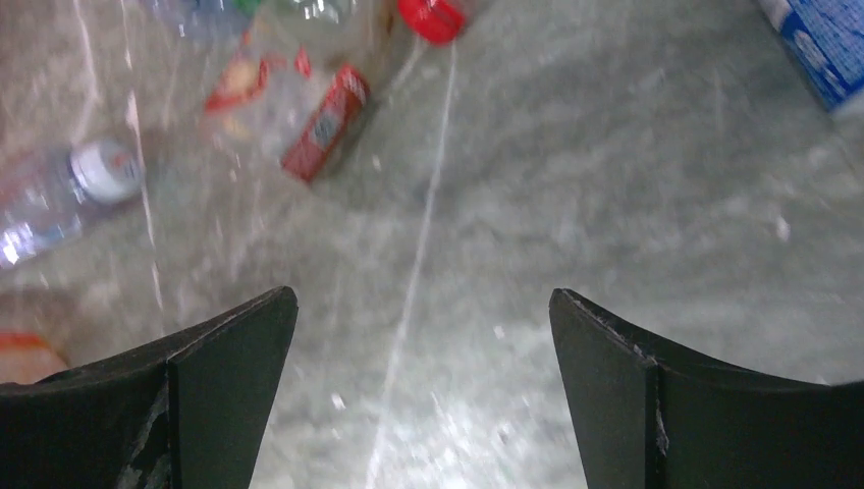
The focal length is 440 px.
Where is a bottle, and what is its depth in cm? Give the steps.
Pixel: (67, 185)
Endpoints: (39, 151), (80, 235)
Apparent span = √((80 - 39)² + (235 - 151)²) = 93 px
Actual span ≈ 5.1 cm
Distance = focal length × actual span / apparent span = 440 × 5.1 / 93 = 24.1 cm
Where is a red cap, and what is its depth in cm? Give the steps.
Pixel: (433, 25)
Endpoints: (406, 22), (465, 22)
Apparent span = 465 - 406 = 59 px
Actual span ≈ 2.8 cm
Distance = focal length × actual span / apparent span = 440 × 2.8 / 59 = 20.9 cm
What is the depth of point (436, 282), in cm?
22.6
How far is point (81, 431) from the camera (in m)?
0.062
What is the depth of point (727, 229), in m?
0.189
